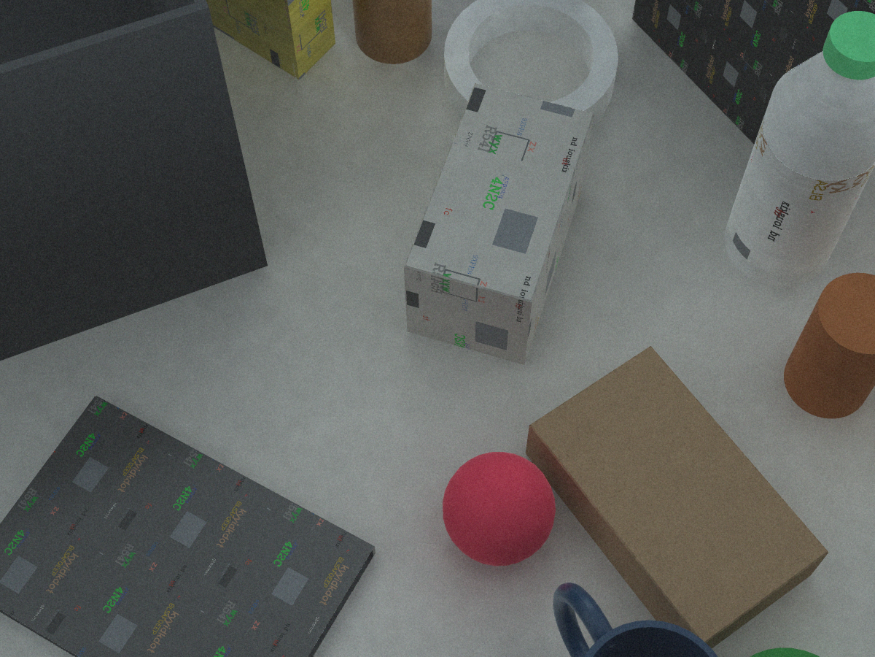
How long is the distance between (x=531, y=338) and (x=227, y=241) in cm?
17.4

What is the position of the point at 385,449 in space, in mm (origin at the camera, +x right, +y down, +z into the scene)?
(-28, 65, 727)

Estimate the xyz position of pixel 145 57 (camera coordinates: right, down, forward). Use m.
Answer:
(-0.128, -0.119, 0.596)

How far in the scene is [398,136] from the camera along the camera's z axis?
2.698 feet

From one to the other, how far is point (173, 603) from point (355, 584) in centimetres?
9.1

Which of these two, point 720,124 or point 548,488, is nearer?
point 548,488

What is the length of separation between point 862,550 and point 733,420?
94mm

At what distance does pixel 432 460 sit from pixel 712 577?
161 millimetres

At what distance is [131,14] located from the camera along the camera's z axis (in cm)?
86.4

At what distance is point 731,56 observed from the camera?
789mm

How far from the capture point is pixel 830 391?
2.321 feet

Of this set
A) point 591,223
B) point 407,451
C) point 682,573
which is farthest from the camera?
point 591,223

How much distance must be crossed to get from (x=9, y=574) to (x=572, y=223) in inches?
14.37

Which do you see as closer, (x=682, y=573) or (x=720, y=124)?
(x=682, y=573)

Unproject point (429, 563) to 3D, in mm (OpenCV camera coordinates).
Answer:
(-4, 121, 697)

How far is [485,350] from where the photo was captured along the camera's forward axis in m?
0.75

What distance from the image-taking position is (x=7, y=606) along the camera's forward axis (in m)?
0.68

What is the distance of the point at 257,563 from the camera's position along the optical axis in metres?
0.69

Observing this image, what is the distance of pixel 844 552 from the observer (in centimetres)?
69.9

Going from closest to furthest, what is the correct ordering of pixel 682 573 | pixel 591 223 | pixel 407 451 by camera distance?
1. pixel 682 573
2. pixel 407 451
3. pixel 591 223

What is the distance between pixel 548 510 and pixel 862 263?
0.834 ft

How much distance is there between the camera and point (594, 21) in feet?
2.73

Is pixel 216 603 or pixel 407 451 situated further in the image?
pixel 407 451
